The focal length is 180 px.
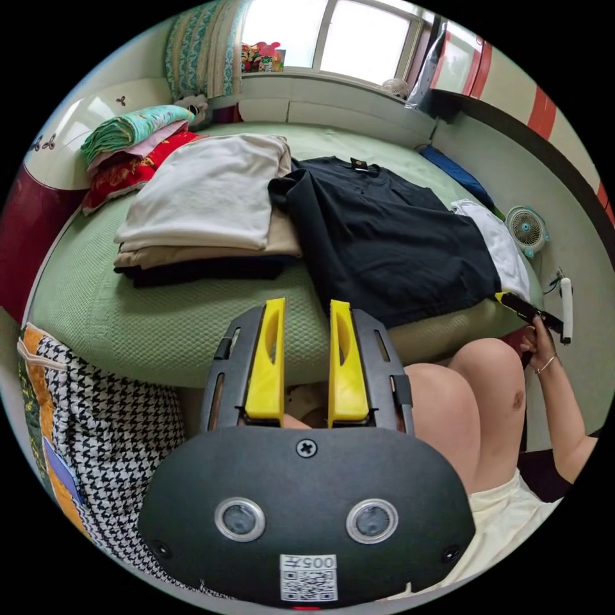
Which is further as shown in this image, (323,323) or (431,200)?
(431,200)

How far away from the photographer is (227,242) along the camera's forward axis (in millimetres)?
213

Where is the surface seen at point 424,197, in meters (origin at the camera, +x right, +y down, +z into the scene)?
(0.377, -0.375, 0.451)

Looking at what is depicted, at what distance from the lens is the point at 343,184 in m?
0.401

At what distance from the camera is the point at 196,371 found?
222 millimetres

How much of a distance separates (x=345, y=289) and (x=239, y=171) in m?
0.277

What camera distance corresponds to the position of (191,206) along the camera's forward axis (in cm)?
20.0

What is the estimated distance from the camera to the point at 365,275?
0.935ft

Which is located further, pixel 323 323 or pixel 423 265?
pixel 423 265

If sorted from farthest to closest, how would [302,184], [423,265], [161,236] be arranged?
1. [423,265]
2. [302,184]
3. [161,236]

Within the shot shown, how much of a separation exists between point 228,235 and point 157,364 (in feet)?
0.709

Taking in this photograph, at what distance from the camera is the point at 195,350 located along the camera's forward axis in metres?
0.217

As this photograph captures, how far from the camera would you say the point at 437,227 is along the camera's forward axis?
0.360 m

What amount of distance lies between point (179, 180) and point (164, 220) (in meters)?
0.090

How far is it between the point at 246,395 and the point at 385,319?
246 mm

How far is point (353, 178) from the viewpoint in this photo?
0.425 metres

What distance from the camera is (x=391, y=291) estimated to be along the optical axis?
0.280 m

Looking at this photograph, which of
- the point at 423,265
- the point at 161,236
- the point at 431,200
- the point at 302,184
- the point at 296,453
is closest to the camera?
the point at 296,453

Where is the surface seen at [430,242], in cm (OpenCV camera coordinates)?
(27.1, -15.7, 33.6)

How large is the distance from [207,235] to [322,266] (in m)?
0.163

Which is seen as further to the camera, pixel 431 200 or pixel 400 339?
pixel 431 200

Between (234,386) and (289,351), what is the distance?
0.171 m

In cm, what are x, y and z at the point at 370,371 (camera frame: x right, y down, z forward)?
(2.8, 2.7, 7.8)
